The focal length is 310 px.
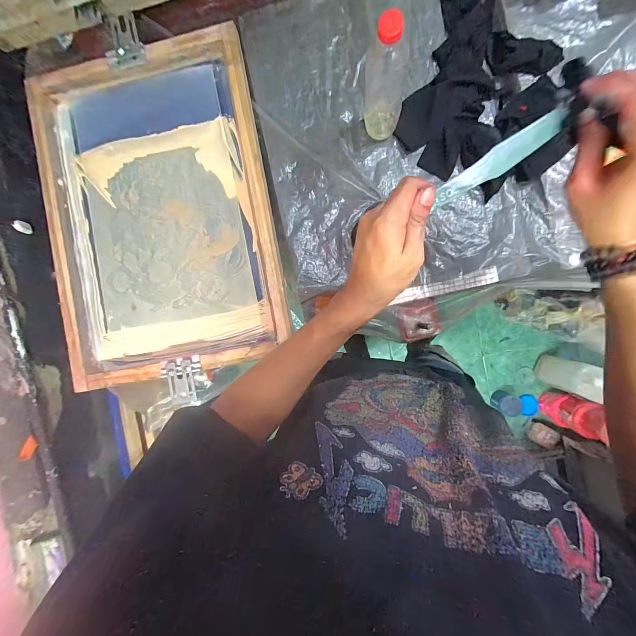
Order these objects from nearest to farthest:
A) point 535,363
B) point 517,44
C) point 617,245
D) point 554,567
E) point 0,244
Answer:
1. point 554,567
2. point 617,245
3. point 517,44
4. point 0,244
5. point 535,363

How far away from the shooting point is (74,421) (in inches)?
38.83

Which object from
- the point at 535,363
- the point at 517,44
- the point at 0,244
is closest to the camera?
the point at 517,44

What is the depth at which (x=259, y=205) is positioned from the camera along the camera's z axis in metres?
0.598

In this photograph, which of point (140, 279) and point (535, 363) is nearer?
point (140, 279)

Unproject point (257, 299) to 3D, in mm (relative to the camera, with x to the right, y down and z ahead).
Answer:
(-126, -39, 643)

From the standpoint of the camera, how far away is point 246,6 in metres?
0.642

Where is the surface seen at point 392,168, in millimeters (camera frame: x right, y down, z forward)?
(150, -299, 623)

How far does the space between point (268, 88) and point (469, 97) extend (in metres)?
0.395

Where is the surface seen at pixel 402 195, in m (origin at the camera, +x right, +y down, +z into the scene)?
(0.076, -0.110, 0.279)

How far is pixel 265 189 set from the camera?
0.625m

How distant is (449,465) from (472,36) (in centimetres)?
78.1

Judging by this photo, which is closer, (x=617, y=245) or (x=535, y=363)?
(x=617, y=245)

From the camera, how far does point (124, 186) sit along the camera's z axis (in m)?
0.664

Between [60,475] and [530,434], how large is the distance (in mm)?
1821

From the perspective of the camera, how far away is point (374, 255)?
0.962 ft

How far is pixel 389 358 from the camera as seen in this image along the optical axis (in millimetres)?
1494

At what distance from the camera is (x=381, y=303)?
31.7 cm

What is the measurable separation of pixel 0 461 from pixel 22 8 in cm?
107.3

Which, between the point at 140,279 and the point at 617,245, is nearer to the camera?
the point at 617,245

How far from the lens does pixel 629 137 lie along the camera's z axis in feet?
0.790

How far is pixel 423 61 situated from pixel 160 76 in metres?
0.531

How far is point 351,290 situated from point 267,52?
625 millimetres
